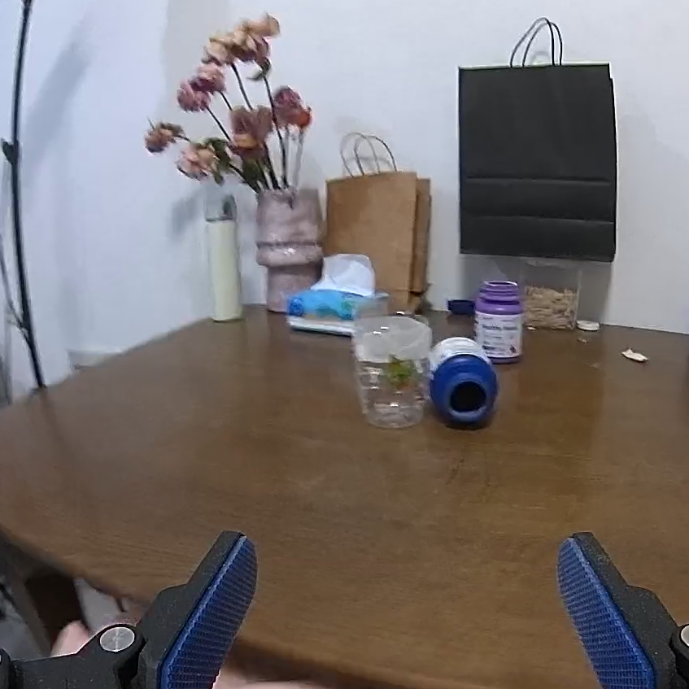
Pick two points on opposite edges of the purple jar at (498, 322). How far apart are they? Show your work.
Physical span ~ 6.3 cm
Endpoints: (474, 322), (524, 322)
Span in pixels = 524 - 474 = 50 px
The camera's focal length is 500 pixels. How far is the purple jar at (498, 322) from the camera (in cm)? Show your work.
Depth = focal length * physical span / span in pixels = 500 * 6.3 / 50 = 63.0 cm
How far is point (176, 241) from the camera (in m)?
1.07
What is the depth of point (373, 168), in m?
0.89
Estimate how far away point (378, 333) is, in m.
0.42
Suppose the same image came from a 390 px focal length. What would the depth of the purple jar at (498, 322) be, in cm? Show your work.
Depth = focal length * physical span / span in pixels = 390 * 6.3 / 50 = 49.1 cm
